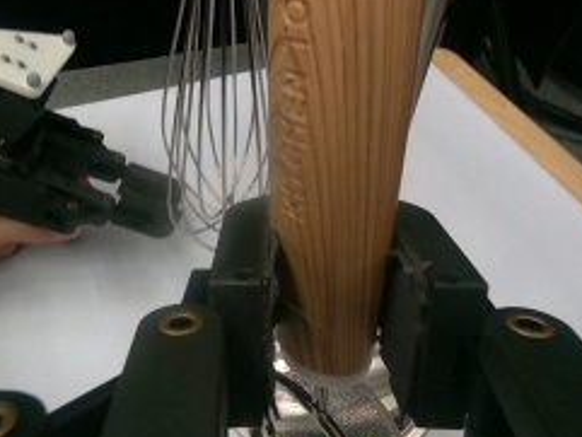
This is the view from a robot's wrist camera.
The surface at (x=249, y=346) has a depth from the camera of 76 millimetres.
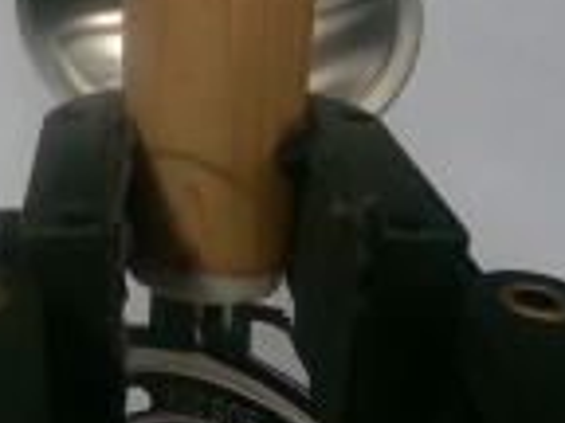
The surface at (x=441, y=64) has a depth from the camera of 316 millimetres.
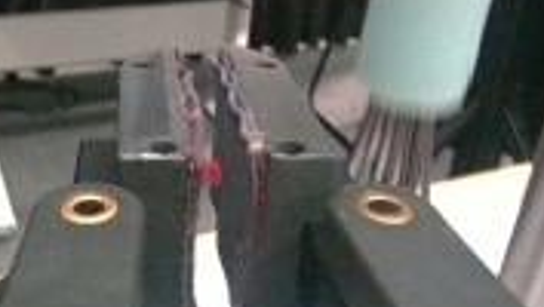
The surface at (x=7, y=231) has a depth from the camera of 1441 millimetres.
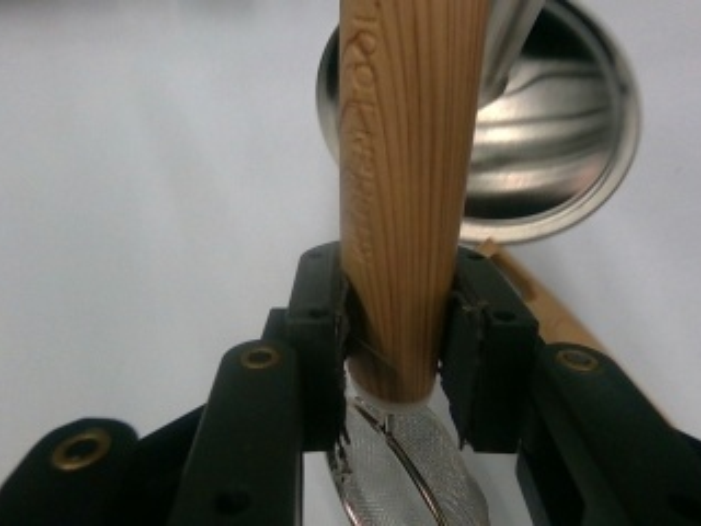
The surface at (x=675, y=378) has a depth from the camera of 186 millimetres.
